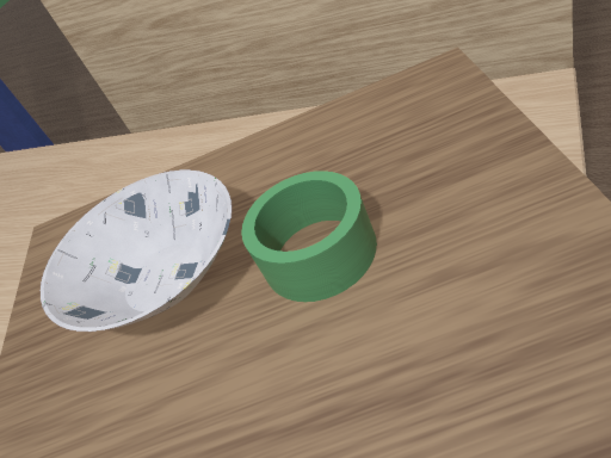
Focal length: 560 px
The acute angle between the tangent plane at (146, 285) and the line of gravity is 90 deg.
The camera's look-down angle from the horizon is 41 deg.
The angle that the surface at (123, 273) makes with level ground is 41 deg.
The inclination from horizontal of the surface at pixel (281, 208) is 90 deg.
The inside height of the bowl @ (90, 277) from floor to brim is 4.7 cm.
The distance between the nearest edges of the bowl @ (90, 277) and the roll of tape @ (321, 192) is 1.0 cm.
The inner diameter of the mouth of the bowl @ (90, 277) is 17.0 cm.
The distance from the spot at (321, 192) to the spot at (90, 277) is 22.0 cm.
